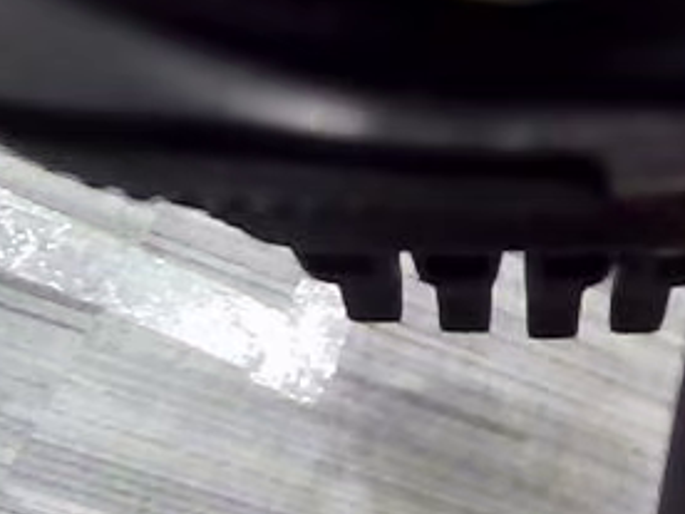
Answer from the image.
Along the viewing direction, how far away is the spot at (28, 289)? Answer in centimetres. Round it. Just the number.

60

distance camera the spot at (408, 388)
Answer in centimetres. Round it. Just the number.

60

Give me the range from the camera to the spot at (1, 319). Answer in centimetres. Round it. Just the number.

59

